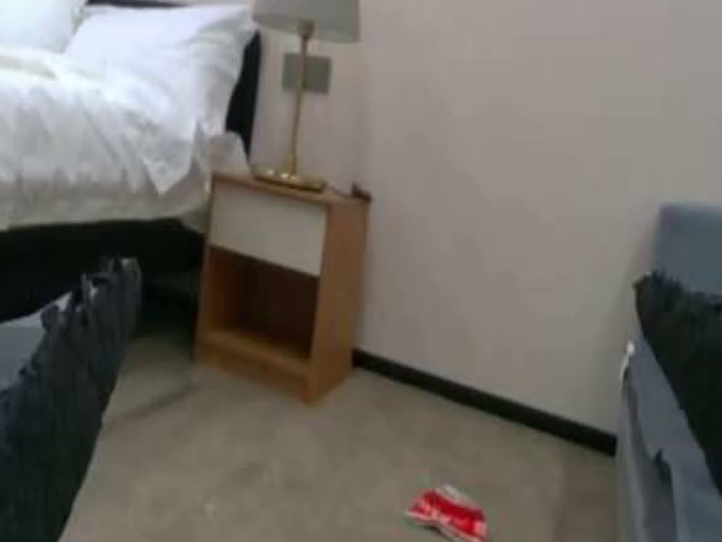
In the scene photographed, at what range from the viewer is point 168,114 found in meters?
1.54

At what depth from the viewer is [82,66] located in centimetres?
157.5

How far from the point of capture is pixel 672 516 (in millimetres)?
719

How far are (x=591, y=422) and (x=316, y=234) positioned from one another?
932 millimetres

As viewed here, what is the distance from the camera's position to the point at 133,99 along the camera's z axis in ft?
4.94

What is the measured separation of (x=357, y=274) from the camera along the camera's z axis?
1919 millimetres

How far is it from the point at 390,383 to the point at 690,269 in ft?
3.00

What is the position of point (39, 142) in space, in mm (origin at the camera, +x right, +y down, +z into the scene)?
(-666, -199, 1206)

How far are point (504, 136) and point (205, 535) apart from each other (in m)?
1.26

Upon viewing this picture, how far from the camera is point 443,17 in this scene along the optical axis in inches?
75.21

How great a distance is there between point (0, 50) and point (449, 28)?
1285 millimetres

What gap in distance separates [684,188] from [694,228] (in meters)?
0.15

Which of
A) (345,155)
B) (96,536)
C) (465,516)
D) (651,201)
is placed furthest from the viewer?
(345,155)

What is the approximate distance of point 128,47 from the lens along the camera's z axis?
1.98 m

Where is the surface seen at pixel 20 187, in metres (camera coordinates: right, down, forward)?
(-0.684, -0.126, 1.164)

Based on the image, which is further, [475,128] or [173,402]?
[475,128]

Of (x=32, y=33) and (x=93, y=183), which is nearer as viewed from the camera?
(x=93, y=183)

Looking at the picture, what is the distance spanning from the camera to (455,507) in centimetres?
128.9

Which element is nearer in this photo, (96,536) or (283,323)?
(96,536)

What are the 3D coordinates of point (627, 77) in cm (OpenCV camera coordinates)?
(75.4, -41.2, 173.9)

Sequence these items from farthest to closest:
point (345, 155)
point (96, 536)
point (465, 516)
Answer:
point (345, 155), point (465, 516), point (96, 536)

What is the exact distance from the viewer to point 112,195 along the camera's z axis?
4.674 ft

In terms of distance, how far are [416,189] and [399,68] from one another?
0.995 feet
